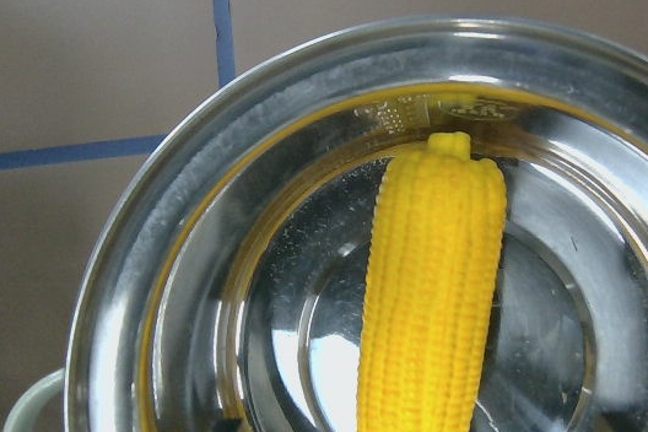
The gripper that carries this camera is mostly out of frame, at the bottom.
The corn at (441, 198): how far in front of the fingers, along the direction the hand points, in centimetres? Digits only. 7
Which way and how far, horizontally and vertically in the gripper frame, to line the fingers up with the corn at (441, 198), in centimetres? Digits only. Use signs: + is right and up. 1, 6
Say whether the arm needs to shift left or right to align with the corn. right
